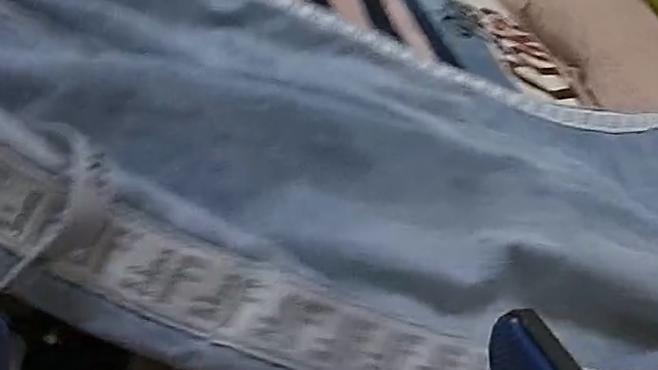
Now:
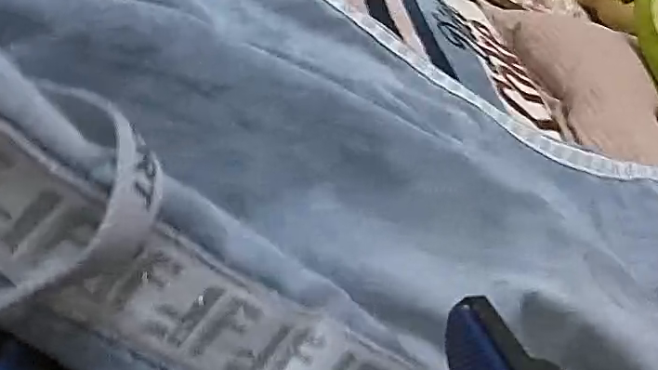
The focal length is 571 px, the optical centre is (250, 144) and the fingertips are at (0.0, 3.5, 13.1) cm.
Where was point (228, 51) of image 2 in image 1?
[200, 83]
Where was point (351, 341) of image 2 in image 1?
[295, 286]
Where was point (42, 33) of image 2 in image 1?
[47, 93]
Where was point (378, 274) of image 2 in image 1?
[356, 246]
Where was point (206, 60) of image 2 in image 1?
[180, 94]
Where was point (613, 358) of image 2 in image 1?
[623, 295]
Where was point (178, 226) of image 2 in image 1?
[132, 207]
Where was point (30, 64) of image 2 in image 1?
[41, 118]
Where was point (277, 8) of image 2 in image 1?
[269, 36]
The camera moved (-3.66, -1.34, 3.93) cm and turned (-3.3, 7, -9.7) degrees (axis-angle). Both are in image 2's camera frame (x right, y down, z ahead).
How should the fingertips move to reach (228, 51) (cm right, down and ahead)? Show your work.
Same point in image 1: (200, 83)
Lens distortion: small
Without the rotation = (200, 83) rotated by (3.3, -7, 9.7) degrees = (142, 34)
Disparity in x = 142 - 228 = -86 px
Pixels from centre = 142 - 250 = -108 px
Depth = (focal length * move right - pixels from centre * move ahead) / disparity = (571 * (-3.66) - (-108) * 3.93) / (-86) = (-2089.86 - (-424.44)) / (-86) = -1665.42 / (-86) = 19.4 cm
Right of the camera = (x - centre x) * depth / focal length = (228 - 250) * 19.4 / 571 = -0.7 cm
Down from the camera = (y - centre y) * depth / focal length = (51 - 144) * 19.4 / 571 = -3.2 cm
Offset = (right, down, depth) - fingertips = (-0.7, -3.2, 19.4) - (0.0, 3.5, 13.1) = (-0.7, -6.7, 6.3) cm
Would closing now pinch that exact spot? no
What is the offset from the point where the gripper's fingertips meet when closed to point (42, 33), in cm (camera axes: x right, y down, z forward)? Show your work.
Same point in image 1: (47, 93)
Lens distortion: large, but it mostly cancels out here
Without the rotation = (47, 93) rotated by (3.3, -7, 9.7) degrees = (-22, 14)
Disparity in x = -22 - 42 = -64 px
Pixels from centre = -22 - 250 = -272 px
Depth = (focal length * move right - pixels from centre * move ahead) / disparity = (571 * (-3.66) - (-272) * 3.93) / (-64) = (-2089.86 - (-1068.96)) / (-64) = -1020.9 / (-64) = 16.0 cm
Right of the camera ≈ -6.2 cm
Down from the camera ≈ -3.3 cm
Offset = (right, down, depth) - fingertips = (-6.2, -3.3, 16.0) - (0.0, 3.5, 13.1) = (-6.2, -6.8, 2.9) cm
Would closing now pinch that exact spot? no
